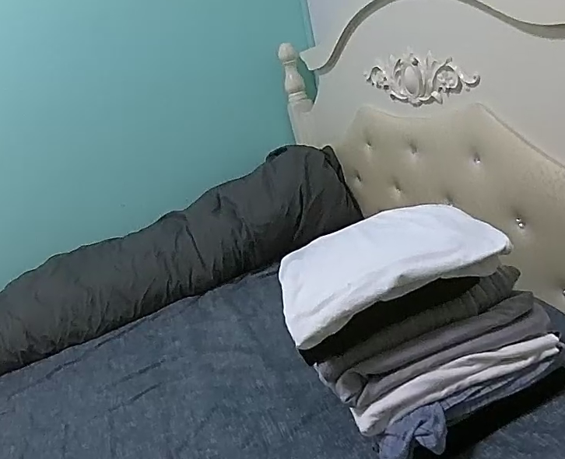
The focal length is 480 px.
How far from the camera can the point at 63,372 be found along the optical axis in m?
1.051

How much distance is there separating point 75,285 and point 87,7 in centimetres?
80.3

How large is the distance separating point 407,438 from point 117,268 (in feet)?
3.122

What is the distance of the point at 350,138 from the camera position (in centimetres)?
118.9

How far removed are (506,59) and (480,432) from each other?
545 millimetres

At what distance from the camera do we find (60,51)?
1.255 metres

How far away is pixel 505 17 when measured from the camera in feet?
2.013

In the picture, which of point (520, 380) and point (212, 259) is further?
point (212, 259)

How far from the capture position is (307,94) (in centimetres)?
138.3

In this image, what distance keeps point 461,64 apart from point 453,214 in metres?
0.358

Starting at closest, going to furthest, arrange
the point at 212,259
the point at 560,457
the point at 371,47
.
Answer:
the point at 560,457 < the point at 371,47 < the point at 212,259

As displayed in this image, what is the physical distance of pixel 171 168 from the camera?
1.434 m

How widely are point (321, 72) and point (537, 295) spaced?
2.667 feet

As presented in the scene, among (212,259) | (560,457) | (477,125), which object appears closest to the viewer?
(560,457)

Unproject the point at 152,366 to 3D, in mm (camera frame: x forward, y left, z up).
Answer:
(956, 282, -272)

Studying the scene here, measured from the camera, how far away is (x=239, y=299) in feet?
3.744

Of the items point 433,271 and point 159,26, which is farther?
point 159,26

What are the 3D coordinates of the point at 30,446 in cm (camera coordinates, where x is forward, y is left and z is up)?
(79.8, 53.4, -39.3)

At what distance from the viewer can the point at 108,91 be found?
1.327 metres

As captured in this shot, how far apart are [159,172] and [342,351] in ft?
3.532

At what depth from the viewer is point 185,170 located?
4.753 ft

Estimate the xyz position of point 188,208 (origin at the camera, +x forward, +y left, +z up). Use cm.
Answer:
(133.5, 26.5, 6.5)

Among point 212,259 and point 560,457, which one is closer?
point 560,457
